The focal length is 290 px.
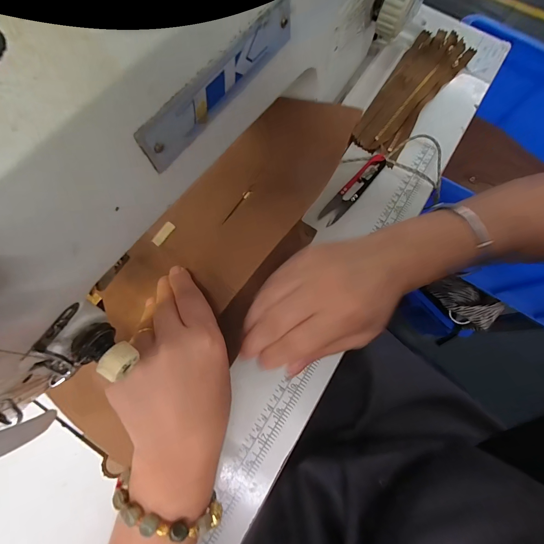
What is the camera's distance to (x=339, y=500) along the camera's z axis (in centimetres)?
38.2

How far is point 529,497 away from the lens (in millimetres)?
187

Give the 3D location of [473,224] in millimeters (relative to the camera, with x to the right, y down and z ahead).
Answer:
(156, -37, 223)

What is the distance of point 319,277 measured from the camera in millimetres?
186

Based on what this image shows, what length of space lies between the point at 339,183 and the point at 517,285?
42.0 cm

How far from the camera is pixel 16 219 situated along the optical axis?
9.5 centimetres

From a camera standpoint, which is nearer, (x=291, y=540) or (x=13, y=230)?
(x=13, y=230)

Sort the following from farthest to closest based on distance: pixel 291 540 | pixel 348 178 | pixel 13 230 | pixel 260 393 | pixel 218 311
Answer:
1. pixel 291 540
2. pixel 348 178
3. pixel 260 393
4. pixel 218 311
5. pixel 13 230

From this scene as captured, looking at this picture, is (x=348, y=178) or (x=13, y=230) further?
(x=348, y=178)

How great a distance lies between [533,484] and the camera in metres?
0.188

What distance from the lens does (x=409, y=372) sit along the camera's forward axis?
0.448 meters

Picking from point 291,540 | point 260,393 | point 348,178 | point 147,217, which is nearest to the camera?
point 147,217

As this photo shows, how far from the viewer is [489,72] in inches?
14.66

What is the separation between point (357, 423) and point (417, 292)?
0.408 metres

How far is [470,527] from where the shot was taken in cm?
21.2

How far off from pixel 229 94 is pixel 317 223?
0.196 m

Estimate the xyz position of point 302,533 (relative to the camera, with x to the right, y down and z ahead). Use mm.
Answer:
(38, 335, 366)

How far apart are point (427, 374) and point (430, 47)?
45.9 cm

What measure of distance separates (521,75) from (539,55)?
0.128ft

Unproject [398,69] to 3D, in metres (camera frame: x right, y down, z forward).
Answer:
(0.164, -0.261, 0.371)

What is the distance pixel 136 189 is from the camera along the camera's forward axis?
0.129 meters

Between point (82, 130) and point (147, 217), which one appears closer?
point (82, 130)

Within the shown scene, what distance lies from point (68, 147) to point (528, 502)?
31.7 centimetres
